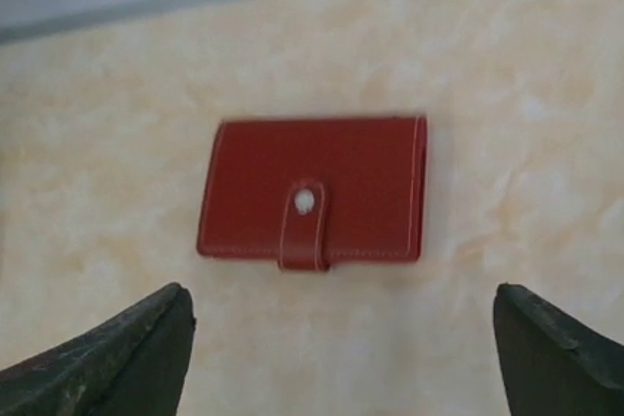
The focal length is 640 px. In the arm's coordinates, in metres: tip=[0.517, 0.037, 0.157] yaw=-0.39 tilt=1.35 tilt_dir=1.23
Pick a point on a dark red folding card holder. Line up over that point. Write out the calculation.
Dark red folding card holder: pixel (314, 189)
Going straight down, the gripper lands at: (419, 399)
Offset right in the image ~ -0.041 m
Offset up in the image ~ 0.090 m
Image right, in the arm's axes = (cos(yaw), sin(yaw)) = (cos(-0.39), sin(-0.39)) = (0.925, -0.380)
Image up, in the arm's axes = (-sin(yaw), cos(yaw)) = (0.380, 0.925)
Move = offset right * image right + offset up * image up = -0.041 * (0.925, -0.380) + 0.090 * (0.380, 0.925) = (-0.004, 0.099) m
Goal = tip + move = (0.517, 0.037) + (-0.004, 0.099) = (0.513, 0.136) m
Length of the move = sqrt((-0.004)**2 + 0.099**2) = 0.099 m
Lined up before the move (within 0.02 m)? 0.099 >= 0.02, so no
